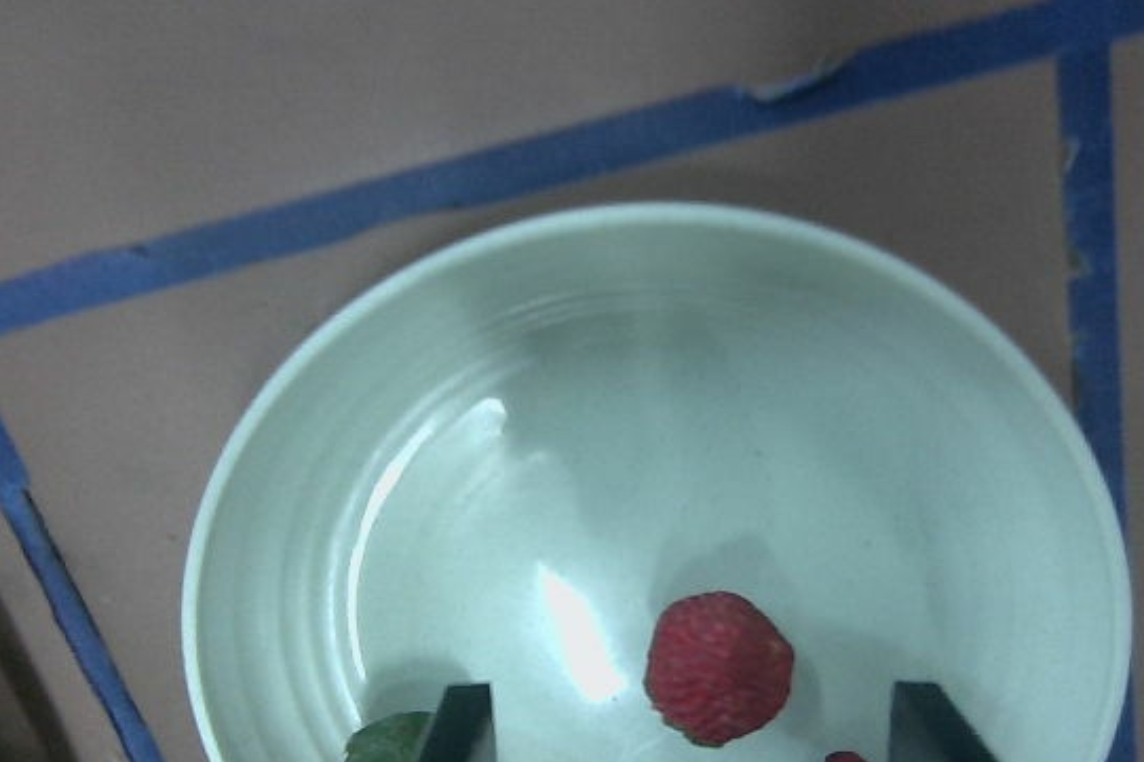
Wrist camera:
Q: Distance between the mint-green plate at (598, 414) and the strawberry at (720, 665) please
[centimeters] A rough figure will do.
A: about 6 cm
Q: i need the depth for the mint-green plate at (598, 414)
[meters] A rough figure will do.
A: about 0.20 m
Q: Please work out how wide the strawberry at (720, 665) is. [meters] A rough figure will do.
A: about 0.03 m
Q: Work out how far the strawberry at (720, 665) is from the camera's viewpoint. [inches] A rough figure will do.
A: about 8 in
